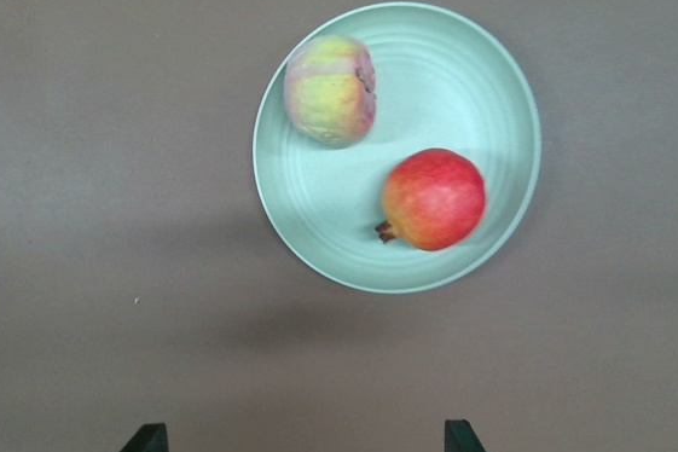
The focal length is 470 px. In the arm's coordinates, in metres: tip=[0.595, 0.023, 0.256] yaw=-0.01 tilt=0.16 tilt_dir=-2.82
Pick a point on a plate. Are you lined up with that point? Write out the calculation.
Plate: pixel (451, 91)
Where the gripper would land: (365, 282)
Offset right in the image: about 0.067 m
Offset up in the image: about 0.156 m
Image right, in the arm's axes = (cos(yaw), sin(yaw)) = (cos(-0.01), sin(-0.01)) = (1.000, -0.010)
Image up, in the arm's axes = (-sin(yaw), cos(yaw)) = (0.010, 1.000)
Move = offset right * image right + offset up * image up = 0.067 * (1.000, -0.010) + 0.156 * (0.010, 1.000) = (0.069, 0.155) m
New position = tip + move = (0.595, 0.023) + (0.069, 0.155) = (0.664, 0.178) m
Distance to move = sqrt(0.069^2 + 0.155^2) = 0.170 m
Lined up (within 0.02 m)? 0.170 >= 0.02, so no
